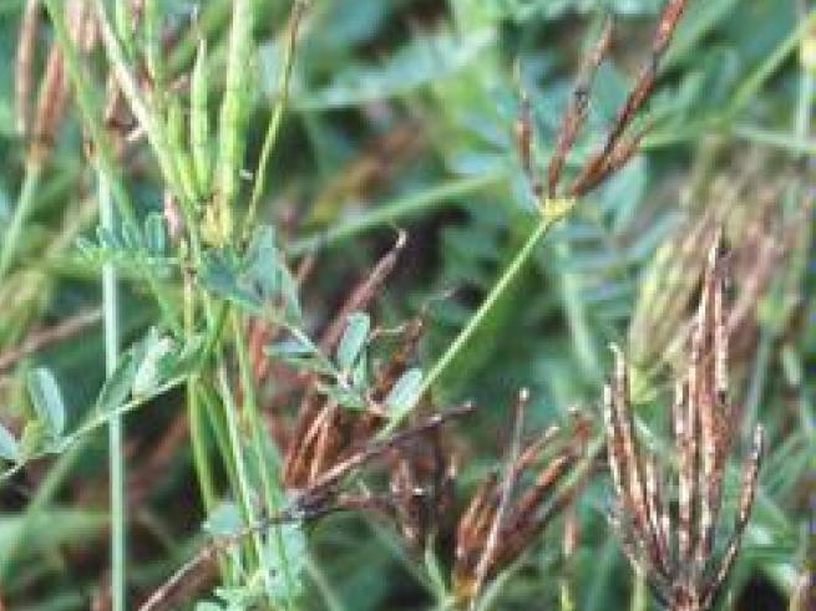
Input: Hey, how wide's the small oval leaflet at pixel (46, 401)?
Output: 0.4 cm
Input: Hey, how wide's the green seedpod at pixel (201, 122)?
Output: 0.3 cm
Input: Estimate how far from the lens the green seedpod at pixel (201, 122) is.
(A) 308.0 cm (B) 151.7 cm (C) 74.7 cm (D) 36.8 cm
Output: D
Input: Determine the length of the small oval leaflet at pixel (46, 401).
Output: 1.0 cm
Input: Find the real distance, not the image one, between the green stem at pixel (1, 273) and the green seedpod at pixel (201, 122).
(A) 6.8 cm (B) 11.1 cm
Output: B
